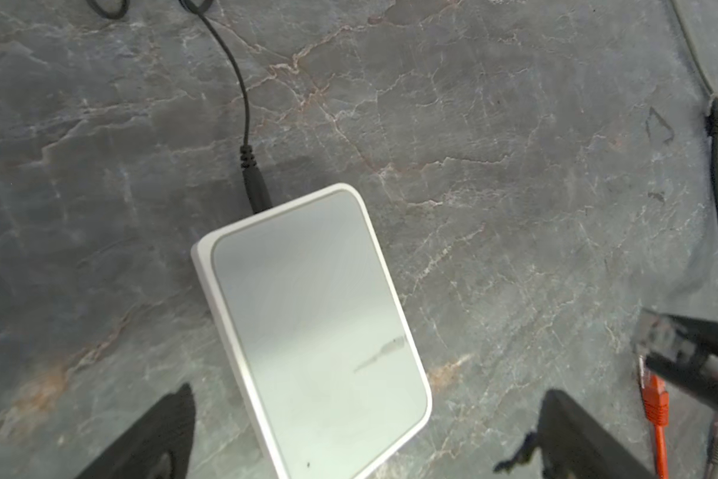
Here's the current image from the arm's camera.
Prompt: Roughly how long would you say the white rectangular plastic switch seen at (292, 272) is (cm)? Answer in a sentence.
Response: The real-world length of the white rectangular plastic switch seen at (292, 272) comes to approximately 10.4 centimeters.

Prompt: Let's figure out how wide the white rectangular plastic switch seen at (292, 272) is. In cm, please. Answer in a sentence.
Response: The span of the white rectangular plastic switch seen at (292, 272) from edge to edge is 7.2 centimeters.

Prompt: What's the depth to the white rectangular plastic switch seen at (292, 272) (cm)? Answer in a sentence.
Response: The white rectangular plastic switch seen at (292, 272) is at a depth of 15.4 centimeters.

